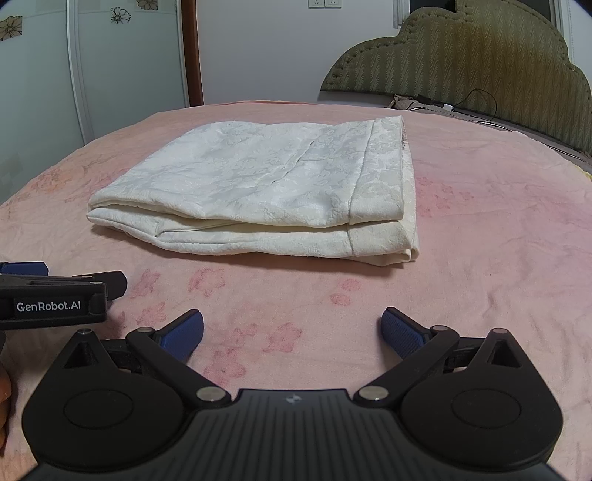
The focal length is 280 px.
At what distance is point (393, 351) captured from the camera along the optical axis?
12.8cm

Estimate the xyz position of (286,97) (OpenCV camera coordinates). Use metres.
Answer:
(-0.048, -0.836, 1.378)

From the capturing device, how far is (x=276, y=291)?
0.166 metres

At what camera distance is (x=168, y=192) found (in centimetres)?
19.3

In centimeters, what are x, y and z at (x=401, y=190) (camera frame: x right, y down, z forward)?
(6.8, -3.7, 16.6)

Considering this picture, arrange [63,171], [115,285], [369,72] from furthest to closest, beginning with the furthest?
[369,72] → [63,171] → [115,285]

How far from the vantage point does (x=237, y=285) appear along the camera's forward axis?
16.9 centimetres

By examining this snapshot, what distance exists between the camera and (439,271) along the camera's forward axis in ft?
0.572

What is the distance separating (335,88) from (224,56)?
0.671 m

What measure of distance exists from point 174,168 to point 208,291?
6.11 inches

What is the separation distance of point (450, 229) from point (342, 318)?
5.38 inches

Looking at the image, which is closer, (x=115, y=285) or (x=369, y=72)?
(x=115, y=285)

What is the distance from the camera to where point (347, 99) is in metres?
1.303

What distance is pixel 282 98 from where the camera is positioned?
4.554 ft

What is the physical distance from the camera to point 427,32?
37.08 inches

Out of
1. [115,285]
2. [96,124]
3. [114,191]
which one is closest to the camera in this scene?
[115,285]

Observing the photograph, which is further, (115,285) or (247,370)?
(115,285)

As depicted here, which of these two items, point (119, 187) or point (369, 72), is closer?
point (119, 187)

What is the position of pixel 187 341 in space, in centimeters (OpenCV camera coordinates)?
(-4.7, 4.0, 10.8)

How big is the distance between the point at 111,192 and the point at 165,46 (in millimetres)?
1440

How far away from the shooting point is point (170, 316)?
0.490 ft

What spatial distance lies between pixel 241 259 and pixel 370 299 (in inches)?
3.48

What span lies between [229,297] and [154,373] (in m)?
0.098
